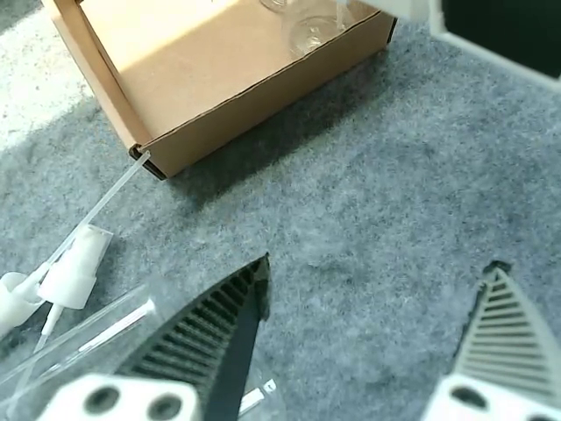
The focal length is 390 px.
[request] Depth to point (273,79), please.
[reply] Its depth is about 0.189 meters.
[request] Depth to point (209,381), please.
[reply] Its depth is about 0.083 meters.
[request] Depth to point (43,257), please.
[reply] Its depth is about 0.216 meters.
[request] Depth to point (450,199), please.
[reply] Its depth is about 0.201 meters.
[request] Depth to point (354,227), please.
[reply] Its depth is about 0.202 meters.
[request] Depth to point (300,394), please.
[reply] Its depth is about 0.186 meters.
